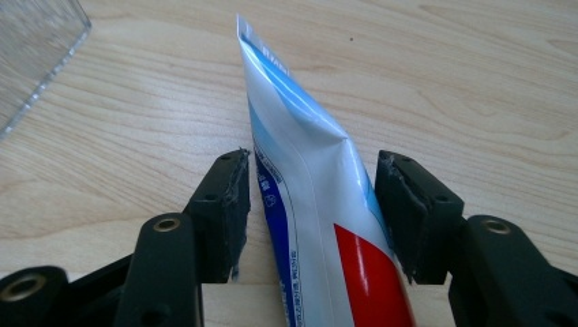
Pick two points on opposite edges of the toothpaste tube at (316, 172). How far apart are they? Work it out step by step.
True span ≈ 3.2 cm
Edges: (259, 184), (361, 163)
Apparent span = √((361 − 259)² + (184 − 163)²) = 104 px
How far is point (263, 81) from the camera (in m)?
0.080
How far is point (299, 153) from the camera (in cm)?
9.6
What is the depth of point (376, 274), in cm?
8.0
